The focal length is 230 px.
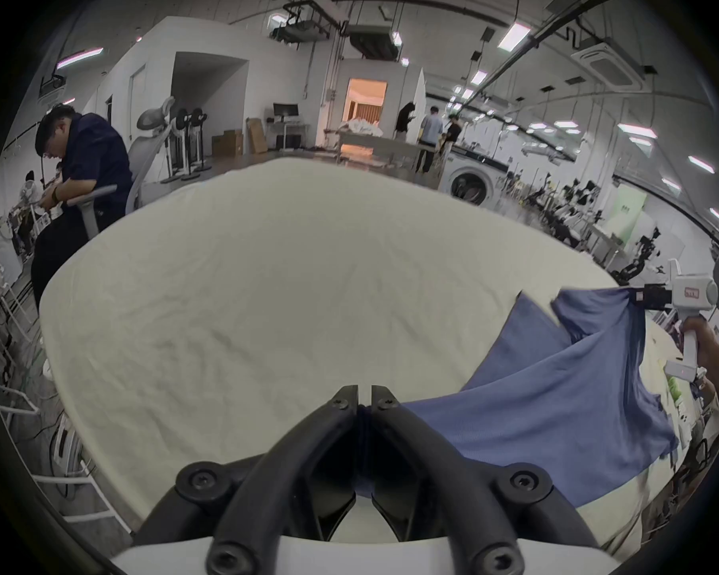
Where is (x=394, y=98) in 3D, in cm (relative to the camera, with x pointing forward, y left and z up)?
(486.1, -94.5, 537.4)

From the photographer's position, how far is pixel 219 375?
174 millimetres

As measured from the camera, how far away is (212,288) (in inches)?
9.93

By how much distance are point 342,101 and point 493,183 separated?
6.05m

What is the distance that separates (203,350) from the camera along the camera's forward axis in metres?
0.19

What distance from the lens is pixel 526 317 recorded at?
1.033 feet

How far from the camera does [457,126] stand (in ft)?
13.18

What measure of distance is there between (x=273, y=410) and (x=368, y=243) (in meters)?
0.32

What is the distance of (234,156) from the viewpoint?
4.03 m

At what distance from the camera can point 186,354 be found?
178mm

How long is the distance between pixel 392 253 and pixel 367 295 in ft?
0.43

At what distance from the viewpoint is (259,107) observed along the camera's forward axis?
3.90 meters

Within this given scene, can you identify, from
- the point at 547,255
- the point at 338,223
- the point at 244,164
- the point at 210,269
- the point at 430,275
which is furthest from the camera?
the point at 244,164

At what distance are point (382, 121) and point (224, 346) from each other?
23.368 ft

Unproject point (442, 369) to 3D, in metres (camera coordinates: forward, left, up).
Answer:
(0.226, -0.091, -0.090)

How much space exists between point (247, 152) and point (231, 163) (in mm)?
1081

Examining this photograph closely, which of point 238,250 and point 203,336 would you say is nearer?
point 203,336

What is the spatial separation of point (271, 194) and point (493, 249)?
0.60 meters

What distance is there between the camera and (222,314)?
0.23 metres

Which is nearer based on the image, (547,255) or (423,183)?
(547,255)

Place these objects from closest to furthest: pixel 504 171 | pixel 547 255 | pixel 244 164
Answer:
1. pixel 547 255
2. pixel 504 171
3. pixel 244 164

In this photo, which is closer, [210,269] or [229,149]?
[210,269]

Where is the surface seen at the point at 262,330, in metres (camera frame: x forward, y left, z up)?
(0.223, 0.104, -0.046)
